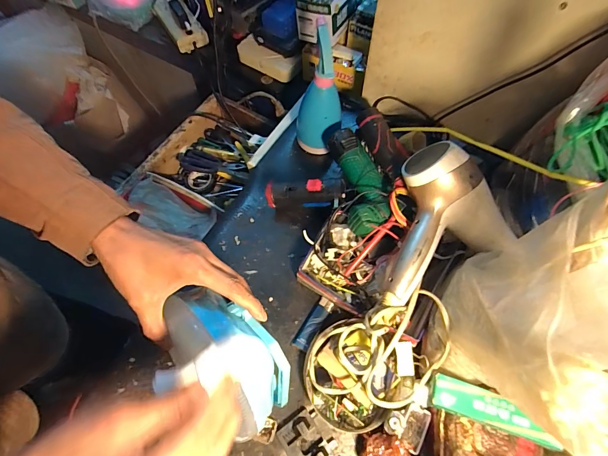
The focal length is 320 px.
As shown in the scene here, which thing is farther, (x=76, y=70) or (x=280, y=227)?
(x=76, y=70)

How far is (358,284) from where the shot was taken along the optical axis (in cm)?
46.8

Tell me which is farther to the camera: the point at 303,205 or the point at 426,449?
the point at 303,205

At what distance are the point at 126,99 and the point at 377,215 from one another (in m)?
0.974

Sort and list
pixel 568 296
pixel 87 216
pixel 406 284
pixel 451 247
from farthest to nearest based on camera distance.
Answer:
1. pixel 451 247
2. pixel 406 284
3. pixel 87 216
4. pixel 568 296

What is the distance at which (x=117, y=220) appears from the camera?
315mm

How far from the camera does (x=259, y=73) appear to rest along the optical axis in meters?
0.729

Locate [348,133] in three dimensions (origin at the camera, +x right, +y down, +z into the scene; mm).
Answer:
(72, -152, 520)

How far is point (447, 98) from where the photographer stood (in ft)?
1.779

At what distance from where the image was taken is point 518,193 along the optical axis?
49.7cm

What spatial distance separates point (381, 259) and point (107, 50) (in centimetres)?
100.2

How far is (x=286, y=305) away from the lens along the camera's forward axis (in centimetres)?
49.5

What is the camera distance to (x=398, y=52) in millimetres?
489

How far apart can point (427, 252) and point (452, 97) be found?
0.997 ft

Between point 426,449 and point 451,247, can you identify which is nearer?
point 426,449

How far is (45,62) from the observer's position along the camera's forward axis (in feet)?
2.921

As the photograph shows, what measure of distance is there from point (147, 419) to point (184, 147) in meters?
0.634

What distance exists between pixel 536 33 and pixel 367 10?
32.1cm

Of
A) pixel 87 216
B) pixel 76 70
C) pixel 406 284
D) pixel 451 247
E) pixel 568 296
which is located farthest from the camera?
pixel 76 70

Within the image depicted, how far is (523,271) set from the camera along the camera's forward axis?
0.280m

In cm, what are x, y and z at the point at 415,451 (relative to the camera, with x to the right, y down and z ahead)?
(14.2, 28.3, 40.5)

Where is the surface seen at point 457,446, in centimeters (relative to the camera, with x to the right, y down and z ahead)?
(17.9, 25.4, 36.9)

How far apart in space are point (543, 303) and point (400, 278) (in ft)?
0.567
